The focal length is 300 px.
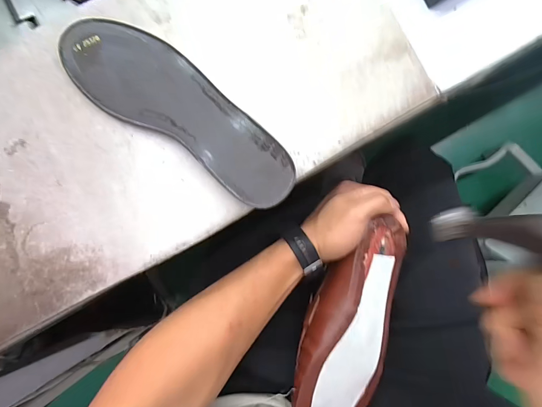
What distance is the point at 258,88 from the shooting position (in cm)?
27.5

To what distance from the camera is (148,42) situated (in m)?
0.279

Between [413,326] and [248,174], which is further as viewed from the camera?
[413,326]

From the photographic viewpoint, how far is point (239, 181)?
0.255m

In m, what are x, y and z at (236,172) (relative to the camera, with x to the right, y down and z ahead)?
(-0.030, -0.026, 0.257)

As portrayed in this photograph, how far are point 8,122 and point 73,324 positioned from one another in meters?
0.422

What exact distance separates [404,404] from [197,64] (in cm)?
43.9

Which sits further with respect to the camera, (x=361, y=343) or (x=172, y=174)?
(x=361, y=343)

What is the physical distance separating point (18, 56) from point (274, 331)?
395mm

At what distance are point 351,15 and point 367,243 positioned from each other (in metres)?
0.229

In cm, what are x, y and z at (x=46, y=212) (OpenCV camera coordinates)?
(-19.5, 0.7, 25.8)

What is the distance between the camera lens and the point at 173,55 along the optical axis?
27.9 cm

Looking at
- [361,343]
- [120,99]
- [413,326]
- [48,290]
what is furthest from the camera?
[413,326]

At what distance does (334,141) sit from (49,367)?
22.88 inches

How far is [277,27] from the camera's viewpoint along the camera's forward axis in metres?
0.288

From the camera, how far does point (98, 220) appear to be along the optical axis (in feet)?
0.854

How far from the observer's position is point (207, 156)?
260 mm

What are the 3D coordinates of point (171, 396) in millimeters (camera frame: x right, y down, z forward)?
(-83, 160, 248)

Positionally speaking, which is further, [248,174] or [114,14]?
[114,14]

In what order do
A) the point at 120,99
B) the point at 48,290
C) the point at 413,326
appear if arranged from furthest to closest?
1. the point at 413,326
2. the point at 120,99
3. the point at 48,290

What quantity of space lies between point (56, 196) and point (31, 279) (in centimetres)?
7.2

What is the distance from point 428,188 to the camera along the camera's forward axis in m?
0.491

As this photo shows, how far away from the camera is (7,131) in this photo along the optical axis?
26.6cm
